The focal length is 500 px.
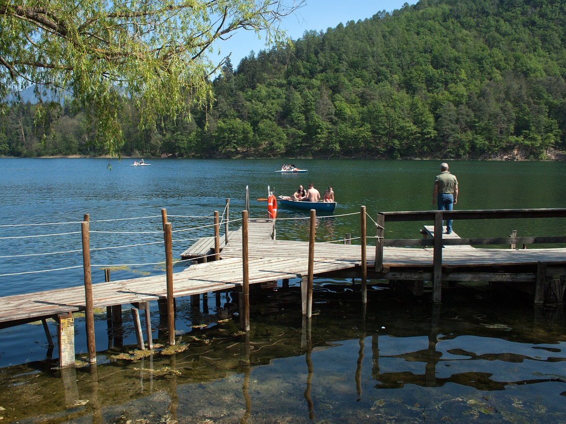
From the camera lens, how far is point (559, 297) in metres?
11.7

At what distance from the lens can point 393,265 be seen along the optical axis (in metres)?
11.2

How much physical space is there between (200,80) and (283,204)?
2194cm

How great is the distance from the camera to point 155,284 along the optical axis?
9.97 m

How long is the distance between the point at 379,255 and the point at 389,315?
1415mm

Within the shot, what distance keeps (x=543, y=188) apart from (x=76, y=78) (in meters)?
47.5

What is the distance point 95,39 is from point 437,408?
28.1ft

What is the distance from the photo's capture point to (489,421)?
6.73 meters

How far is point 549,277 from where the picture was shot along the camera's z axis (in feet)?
38.1

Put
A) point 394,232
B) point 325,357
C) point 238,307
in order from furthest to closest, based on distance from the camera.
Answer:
point 394,232, point 238,307, point 325,357

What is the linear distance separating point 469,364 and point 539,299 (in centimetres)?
403

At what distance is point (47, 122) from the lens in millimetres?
10152

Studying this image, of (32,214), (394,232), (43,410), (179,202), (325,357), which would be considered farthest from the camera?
(179,202)

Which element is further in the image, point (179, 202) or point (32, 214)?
point (179, 202)

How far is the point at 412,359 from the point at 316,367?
175 centimetres

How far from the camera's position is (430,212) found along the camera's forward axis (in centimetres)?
1091

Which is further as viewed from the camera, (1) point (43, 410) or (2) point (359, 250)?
(2) point (359, 250)

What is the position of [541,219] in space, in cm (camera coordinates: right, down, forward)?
(1471, 46, 2865)

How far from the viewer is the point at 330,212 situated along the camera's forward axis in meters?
29.4

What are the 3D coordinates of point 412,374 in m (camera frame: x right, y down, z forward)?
(2.12, 2.66, 8.21)

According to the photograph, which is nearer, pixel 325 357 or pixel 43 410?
pixel 43 410

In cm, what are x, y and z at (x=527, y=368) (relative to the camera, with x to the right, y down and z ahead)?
(407, 260, 838)

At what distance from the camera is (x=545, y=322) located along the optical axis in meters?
10.6
